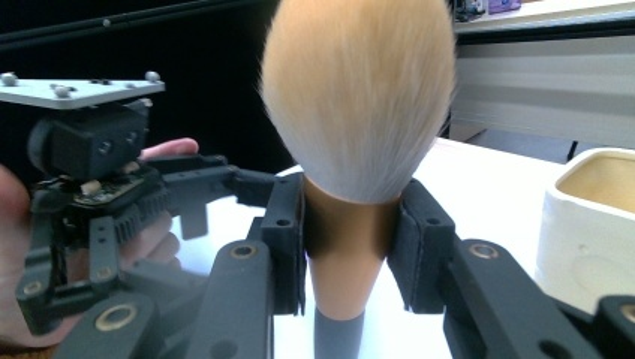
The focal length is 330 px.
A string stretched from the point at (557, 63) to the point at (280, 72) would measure 155.4 centimetres.
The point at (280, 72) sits 6.5 centimetres from the camera.
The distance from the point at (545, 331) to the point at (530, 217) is 35.0 centimetres.
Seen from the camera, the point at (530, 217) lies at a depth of 34.0 centimetres.
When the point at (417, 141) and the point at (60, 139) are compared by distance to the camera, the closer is the point at (417, 141).
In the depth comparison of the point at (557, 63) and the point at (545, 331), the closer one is the point at (545, 331).
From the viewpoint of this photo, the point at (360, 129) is 6.6 centimetres away.
